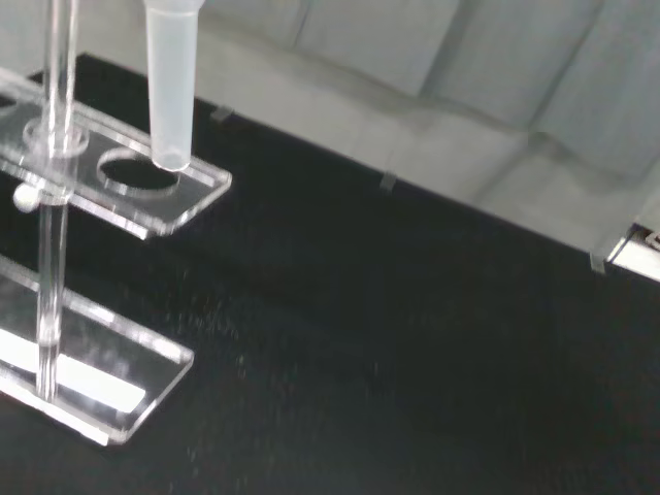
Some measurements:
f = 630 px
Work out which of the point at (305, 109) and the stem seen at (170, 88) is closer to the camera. the stem seen at (170, 88)
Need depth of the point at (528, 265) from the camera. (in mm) 784mm
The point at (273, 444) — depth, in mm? 468mm
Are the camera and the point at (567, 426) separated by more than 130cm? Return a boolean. false
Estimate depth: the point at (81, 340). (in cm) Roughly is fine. 49cm
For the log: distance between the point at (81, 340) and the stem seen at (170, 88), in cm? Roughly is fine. 23cm
